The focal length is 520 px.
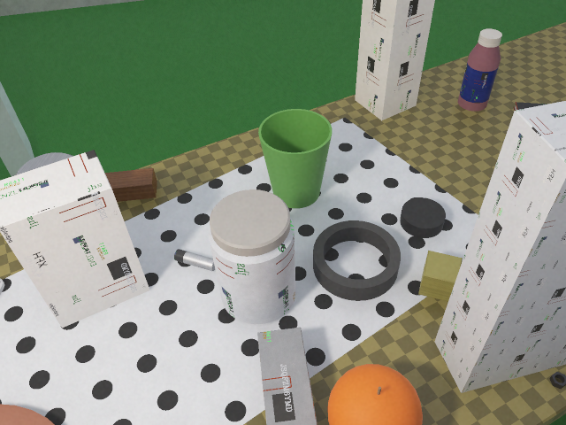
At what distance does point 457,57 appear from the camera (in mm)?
2428

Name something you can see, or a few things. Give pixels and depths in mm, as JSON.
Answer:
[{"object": "cube", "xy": [439, 275], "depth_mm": 548}, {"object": "jar", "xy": [254, 255], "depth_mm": 472}, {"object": "cap", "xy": [422, 218], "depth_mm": 631}]

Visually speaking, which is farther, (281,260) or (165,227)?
(165,227)

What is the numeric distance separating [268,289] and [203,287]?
11.4cm

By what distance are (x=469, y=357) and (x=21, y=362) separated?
0.44 meters

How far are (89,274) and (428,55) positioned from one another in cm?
225.9

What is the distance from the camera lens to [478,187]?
69.0 centimetres

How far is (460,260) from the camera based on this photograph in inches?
22.08

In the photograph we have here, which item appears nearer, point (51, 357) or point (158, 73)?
point (51, 357)

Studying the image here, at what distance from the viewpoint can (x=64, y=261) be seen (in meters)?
0.50

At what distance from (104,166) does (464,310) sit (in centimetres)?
175.0

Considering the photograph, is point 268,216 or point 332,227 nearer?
point 268,216

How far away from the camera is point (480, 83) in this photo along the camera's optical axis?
0.77 metres

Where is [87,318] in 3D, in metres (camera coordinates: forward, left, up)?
(0.570, 0.215, -0.116)

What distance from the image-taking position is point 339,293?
572 millimetres

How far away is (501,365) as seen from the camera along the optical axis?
472 millimetres

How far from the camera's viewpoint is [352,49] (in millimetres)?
2511

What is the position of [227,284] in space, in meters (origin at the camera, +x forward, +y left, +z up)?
(0.513, 0.055, -0.071)
